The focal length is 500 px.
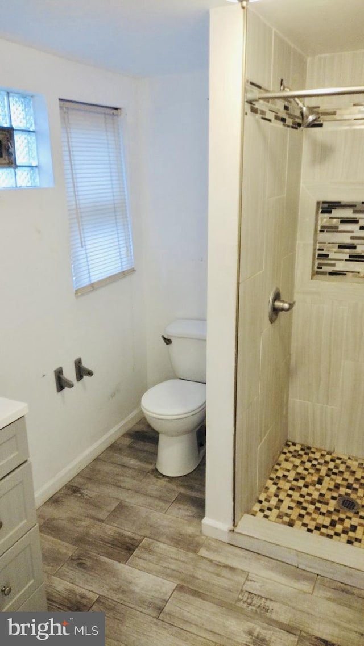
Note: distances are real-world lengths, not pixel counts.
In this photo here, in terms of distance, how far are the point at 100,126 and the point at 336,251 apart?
1.42 metres

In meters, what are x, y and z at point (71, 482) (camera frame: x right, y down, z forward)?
(-0.59, 0.85, 2.66)

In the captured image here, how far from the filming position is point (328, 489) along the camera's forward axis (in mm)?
2508

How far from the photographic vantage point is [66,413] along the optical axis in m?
2.62

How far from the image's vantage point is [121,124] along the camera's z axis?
2.83 metres

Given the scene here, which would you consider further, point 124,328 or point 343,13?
point 124,328

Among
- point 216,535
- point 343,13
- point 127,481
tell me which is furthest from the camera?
point 127,481

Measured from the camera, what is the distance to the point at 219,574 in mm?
2057

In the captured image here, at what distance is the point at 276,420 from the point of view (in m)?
2.68

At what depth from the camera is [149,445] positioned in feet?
9.87

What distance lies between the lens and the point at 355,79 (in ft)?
7.63

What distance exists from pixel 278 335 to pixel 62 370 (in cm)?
110

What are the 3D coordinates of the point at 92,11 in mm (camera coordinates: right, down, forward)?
(-303, -1062, 1702)

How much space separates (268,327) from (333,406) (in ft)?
2.58

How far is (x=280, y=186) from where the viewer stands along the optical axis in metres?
2.23

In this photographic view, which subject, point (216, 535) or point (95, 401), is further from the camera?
point (95, 401)

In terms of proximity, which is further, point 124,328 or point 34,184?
point 124,328

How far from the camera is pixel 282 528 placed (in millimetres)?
2213

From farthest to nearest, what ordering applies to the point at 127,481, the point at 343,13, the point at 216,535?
the point at 127,481, the point at 216,535, the point at 343,13

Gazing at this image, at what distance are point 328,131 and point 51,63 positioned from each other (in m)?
1.34

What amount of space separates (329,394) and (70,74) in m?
2.11

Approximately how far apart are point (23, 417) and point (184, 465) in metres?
1.30

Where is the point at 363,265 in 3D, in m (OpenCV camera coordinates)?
(0.94, -0.29, 2.58)
